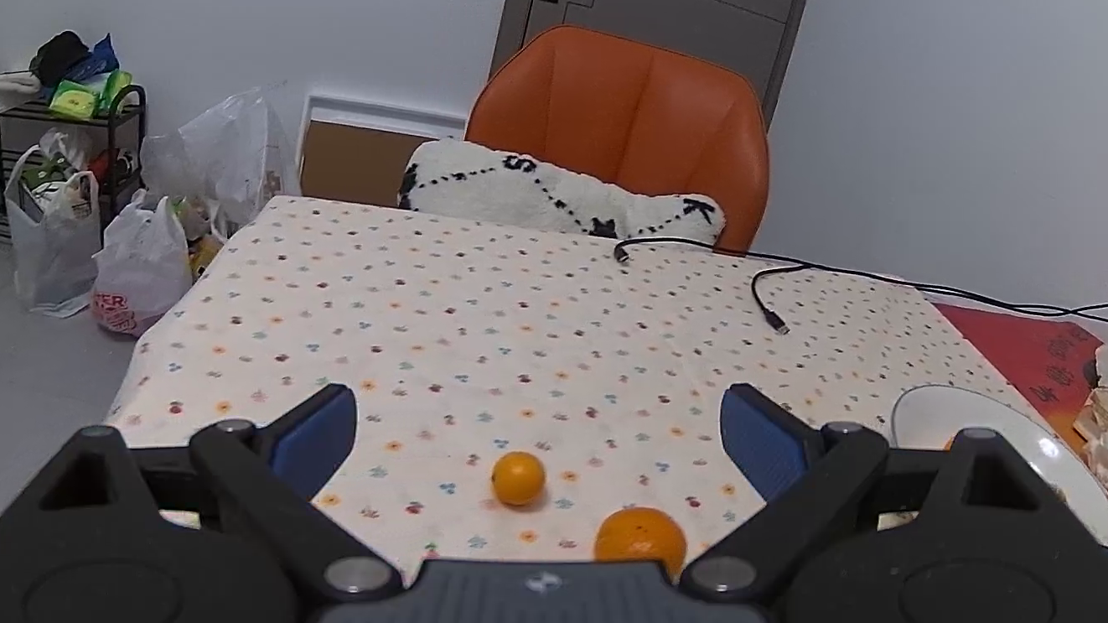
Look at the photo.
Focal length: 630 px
(1) the small orange fruit broader than 4.3 centimetres
A: No
B: Yes
Solution: A
